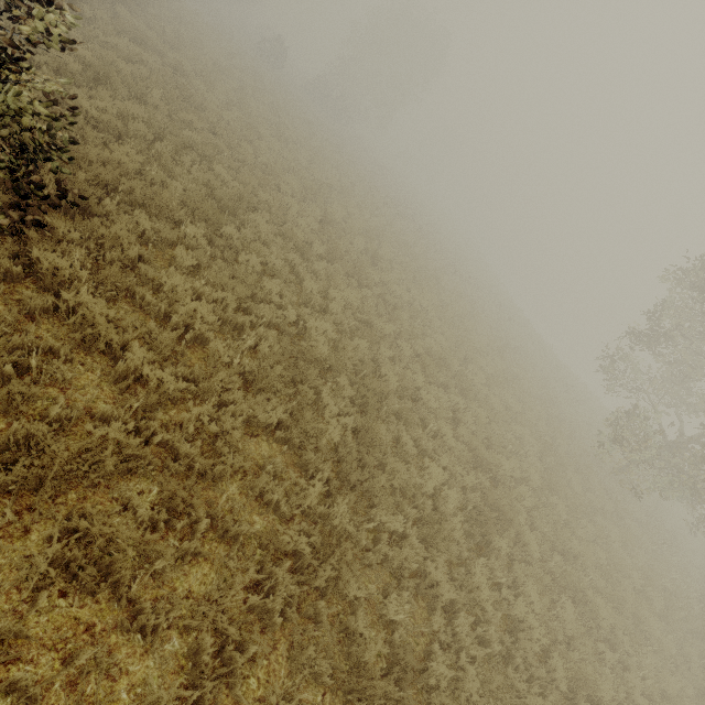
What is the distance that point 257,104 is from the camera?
1783 cm

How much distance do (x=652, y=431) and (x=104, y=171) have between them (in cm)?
1892

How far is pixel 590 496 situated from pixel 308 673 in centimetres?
1254

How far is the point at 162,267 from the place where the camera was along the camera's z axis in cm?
611

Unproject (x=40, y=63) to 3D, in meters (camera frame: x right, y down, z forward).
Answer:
(-6.73, -6.24, 7.60)

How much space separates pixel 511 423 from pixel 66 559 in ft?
39.9

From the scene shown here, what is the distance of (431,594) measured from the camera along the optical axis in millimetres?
5289

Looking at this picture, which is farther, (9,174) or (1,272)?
(1,272)

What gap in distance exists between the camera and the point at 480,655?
193 inches

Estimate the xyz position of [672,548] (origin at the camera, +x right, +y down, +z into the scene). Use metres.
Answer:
(13.23, 8.08, 14.57)

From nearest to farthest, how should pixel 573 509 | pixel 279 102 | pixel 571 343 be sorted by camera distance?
pixel 573 509, pixel 279 102, pixel 571 343

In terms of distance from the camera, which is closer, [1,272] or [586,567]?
[1,272]

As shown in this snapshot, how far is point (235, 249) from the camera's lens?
26.1 feet

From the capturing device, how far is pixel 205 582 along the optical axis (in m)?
3.71

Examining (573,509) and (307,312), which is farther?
(573,509)

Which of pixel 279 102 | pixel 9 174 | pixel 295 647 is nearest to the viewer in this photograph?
pixel 295 647

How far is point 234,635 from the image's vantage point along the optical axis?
3342 mm

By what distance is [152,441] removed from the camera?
412 cm

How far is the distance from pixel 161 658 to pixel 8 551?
5.17ft

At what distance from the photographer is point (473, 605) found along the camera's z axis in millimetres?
5809

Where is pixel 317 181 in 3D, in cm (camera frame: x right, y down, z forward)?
(-168, -830, 1708)
